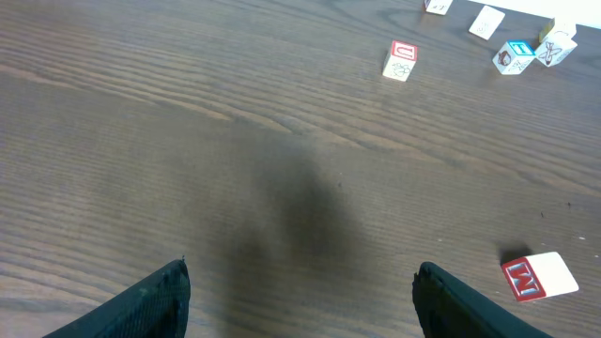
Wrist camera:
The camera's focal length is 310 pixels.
**Suppose someone pokes the small cream wooden block located at (537, 273) so it slides left in the picture; does it go away from the centre or toward the centre of the frame?**
toward the centre

**In OpenGL-style texture coordinates with v = 0 at the bottom of the image, which has the greater v, the white block located at (516, 55) or the small cream wooden block located at (537, 273)?**
the white block

**If the image is split into two equal columns numbered 0 and 1 from the left, which holds the white block located at (516, 55), column 0 or column 1?**
column 1

